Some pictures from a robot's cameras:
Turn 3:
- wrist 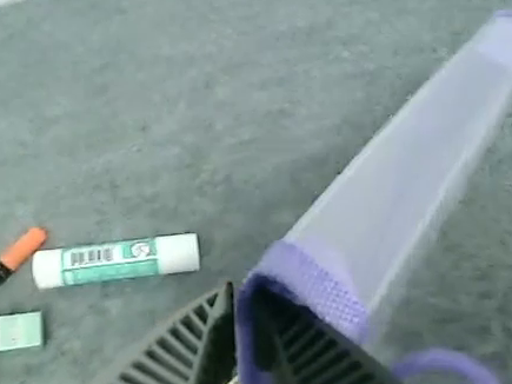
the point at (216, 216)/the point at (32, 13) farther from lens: the point at (32, 13)
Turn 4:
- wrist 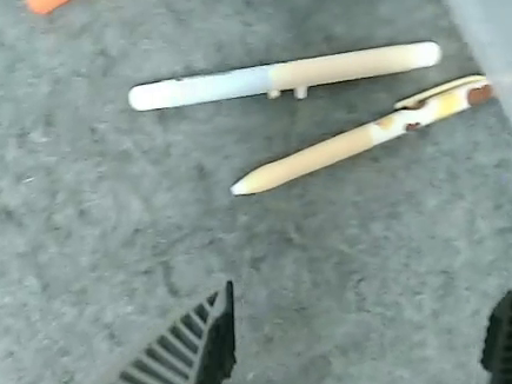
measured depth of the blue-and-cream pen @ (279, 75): 21.7 cm
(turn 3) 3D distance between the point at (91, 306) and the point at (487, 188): 21.3 cm
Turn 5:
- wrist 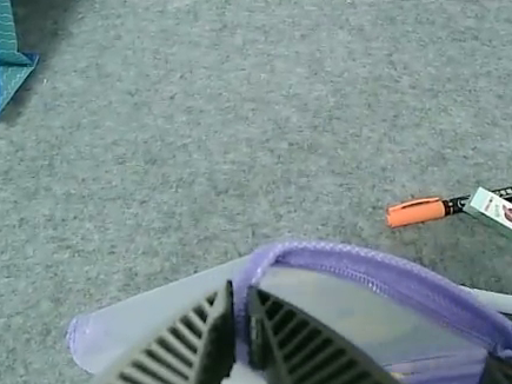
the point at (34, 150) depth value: 33.0 cm
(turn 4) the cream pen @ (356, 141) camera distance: 22.5 cm
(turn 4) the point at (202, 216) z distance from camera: 23.2 cm
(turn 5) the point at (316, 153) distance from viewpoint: 33.1 cm
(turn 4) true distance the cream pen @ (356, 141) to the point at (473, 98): 5.2 cm
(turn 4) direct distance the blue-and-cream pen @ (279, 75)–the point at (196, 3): 4.2 cm
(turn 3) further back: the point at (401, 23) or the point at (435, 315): the point at (401, 23)
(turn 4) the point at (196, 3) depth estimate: 21.2 cm
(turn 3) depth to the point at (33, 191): 26.5 cm
